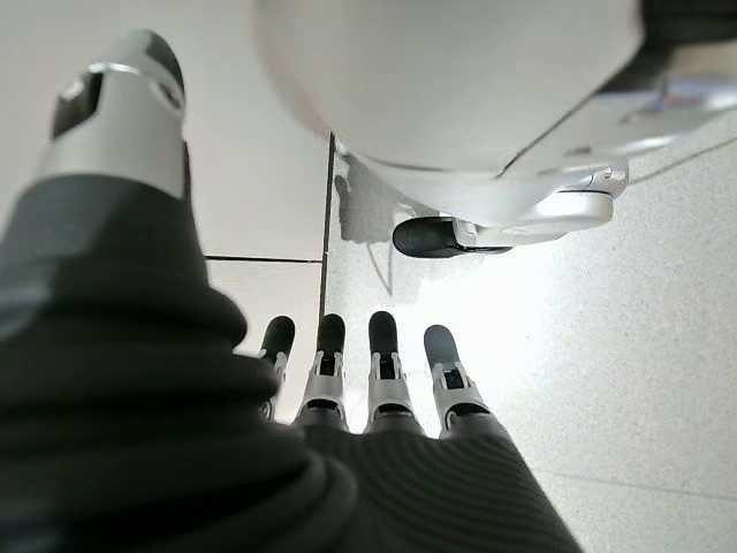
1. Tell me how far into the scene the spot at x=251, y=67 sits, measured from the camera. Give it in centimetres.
roughly 32.9 centimeters
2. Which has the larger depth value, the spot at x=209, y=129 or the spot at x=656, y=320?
the spot at x=656, y=320
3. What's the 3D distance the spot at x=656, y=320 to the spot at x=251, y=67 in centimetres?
roughly 62.1 centimeters
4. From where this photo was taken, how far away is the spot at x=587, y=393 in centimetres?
roughly 52.4 centimeters
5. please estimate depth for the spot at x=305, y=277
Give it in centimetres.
roughly 49.0 centimeters
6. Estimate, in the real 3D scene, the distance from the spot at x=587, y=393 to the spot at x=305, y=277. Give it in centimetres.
roughly 43.0 centimeters
